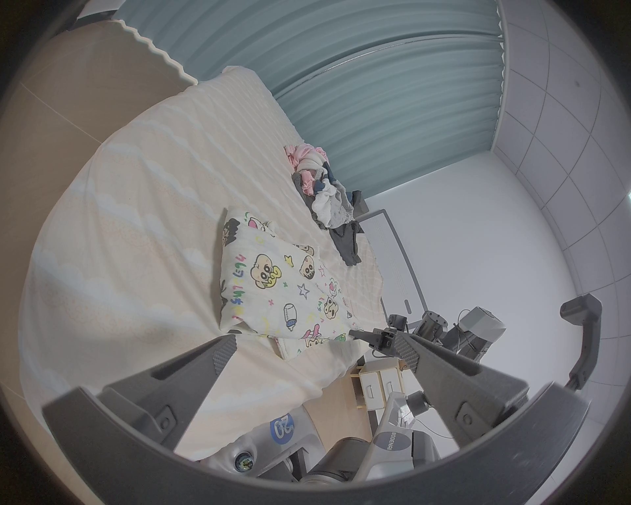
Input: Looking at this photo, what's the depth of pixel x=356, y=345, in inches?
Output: Roughly 21.5 inches.
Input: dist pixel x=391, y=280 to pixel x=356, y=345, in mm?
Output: That's roughly 1406 millimeters.
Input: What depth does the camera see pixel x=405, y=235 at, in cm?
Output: 189.7 centimeters, roughly.
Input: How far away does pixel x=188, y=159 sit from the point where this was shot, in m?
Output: Approximately 0.193 meters.
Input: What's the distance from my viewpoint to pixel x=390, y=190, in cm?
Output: Approximately 219.4 centimeters.
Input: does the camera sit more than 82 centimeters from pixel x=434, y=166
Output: yes
